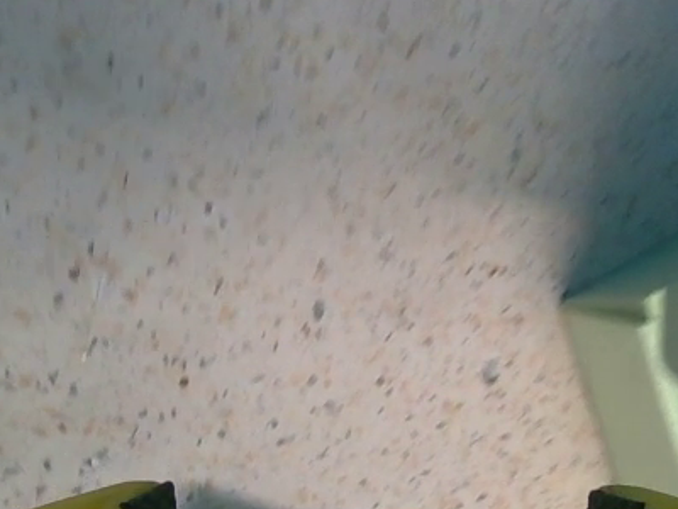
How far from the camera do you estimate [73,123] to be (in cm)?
16.2

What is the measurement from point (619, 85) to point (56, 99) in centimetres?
18.6

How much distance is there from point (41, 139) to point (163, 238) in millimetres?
36

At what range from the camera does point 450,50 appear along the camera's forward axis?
20.6cm

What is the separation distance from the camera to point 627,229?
23.7cm

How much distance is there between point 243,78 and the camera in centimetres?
17.9

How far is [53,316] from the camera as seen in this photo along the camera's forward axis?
0.524 feet

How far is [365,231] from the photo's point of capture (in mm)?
194

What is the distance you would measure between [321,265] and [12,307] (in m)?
0.078

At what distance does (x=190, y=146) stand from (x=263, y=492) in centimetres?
9.5

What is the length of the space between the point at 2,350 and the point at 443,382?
0.401 ft

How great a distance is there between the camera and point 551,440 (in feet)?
0.729

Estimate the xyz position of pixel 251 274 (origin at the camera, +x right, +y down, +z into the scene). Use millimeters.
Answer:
(-23, 5, 180)

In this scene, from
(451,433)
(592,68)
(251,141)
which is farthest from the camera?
(592,68)

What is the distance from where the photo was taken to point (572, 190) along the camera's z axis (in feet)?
0.742

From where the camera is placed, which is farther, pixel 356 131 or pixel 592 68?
pixel 592 68

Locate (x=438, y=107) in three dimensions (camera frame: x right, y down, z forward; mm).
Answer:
(31, -45, 204)

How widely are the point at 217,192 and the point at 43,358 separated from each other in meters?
0.059

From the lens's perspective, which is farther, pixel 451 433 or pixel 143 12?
pixel 451 433

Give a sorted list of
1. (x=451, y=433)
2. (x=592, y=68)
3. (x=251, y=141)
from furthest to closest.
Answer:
1. (x=592, y=68)
2. (x=451, y=433)
3. (x=251, y=141)

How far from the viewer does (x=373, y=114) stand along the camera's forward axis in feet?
0.640

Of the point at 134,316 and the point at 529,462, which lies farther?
the point at 529,462

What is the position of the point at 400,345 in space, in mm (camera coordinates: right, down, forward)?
(19, 27, 198)
